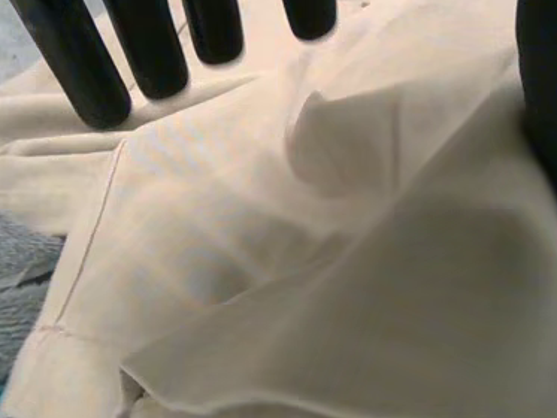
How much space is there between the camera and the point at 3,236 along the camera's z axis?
0.263m

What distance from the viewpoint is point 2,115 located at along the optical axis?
1.111ft

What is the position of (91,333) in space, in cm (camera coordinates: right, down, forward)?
(-7.0, 4.7, 22.3)

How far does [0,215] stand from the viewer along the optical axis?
0.269 meters

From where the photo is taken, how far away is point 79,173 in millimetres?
292

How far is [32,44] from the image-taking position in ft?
2.150

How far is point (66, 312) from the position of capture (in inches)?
9.13

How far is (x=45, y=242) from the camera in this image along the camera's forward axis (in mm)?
269

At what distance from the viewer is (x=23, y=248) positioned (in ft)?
0.868

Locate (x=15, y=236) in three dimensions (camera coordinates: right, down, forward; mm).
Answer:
(-117, 12, 265)

